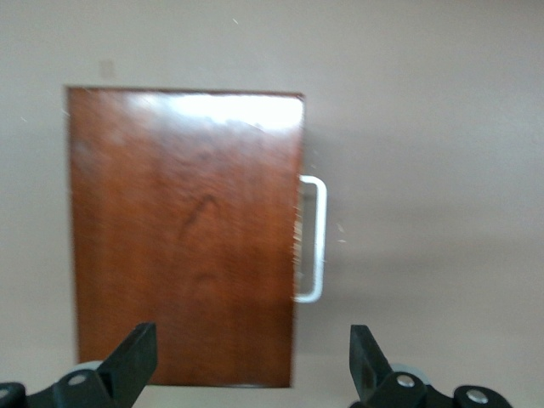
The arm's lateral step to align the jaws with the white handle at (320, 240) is 90 mm to the right.
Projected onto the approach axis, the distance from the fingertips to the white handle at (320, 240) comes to 417 mm.
